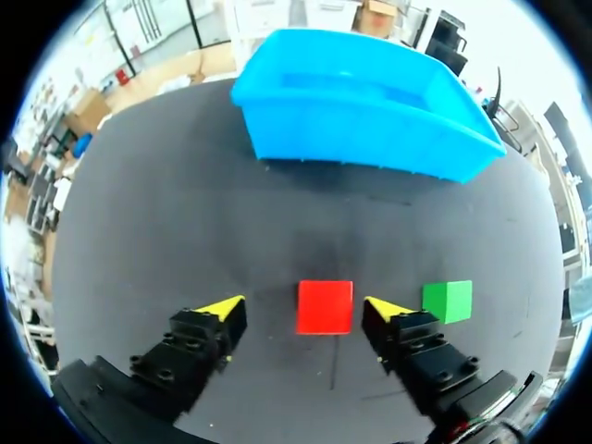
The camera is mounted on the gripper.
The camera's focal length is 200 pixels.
<question>Range to the red cube seen at (325, 307)? No need to be exact. Say it as you would aloud.</question>
<answer>ten centimetres</answer>
<question>Compare the spot at pixel (206, 331) with the spot at pixel (257, 344): which one is closer to the camera?</question>
<answer>the spot at pixel (206, 331)</answer>
<question>Work out how far the blue plastic box seen at (361, 103) is from the red cube seen at (325, 307). No need to be exact. Say it as you would aloud.</question>
<answer>twelve centimetres</answer>
<question>Can you tell how far the blue plastic box seen at (361, 103) is from the camera? No need to be exact. Say it as you would aloud.</question>
<answer>nine centimetres</answer>
<question>i need the depth for the spot at pixel (184, 220)
No need to be exact. Say it as you would aloud.</question>
<answer>fourteen centimetres</answer>
<question>How far is the spot at pixel (173, 139) from me, looking through this camera? No need to be exact. Say it as you would aloud.</question>
<answer>seventeen centimetres</answer>
